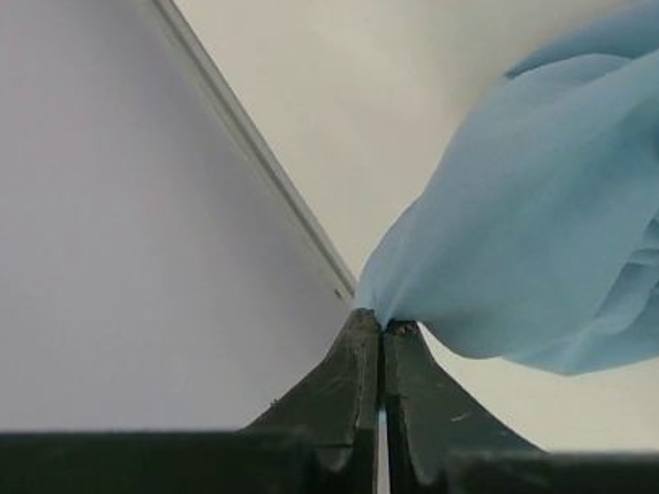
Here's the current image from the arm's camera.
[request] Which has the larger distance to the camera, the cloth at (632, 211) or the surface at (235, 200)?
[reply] The surface at (235, 200).
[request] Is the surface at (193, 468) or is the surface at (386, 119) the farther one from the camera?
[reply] The surface at (386, 119).
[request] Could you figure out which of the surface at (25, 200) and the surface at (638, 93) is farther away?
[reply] The surface at (25, 200).
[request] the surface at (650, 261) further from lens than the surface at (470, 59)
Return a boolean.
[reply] False
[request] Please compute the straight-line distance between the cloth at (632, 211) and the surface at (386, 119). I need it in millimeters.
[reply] Roughly 221 millimeters.
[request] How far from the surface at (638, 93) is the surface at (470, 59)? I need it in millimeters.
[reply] Roughly 170 millimeters.
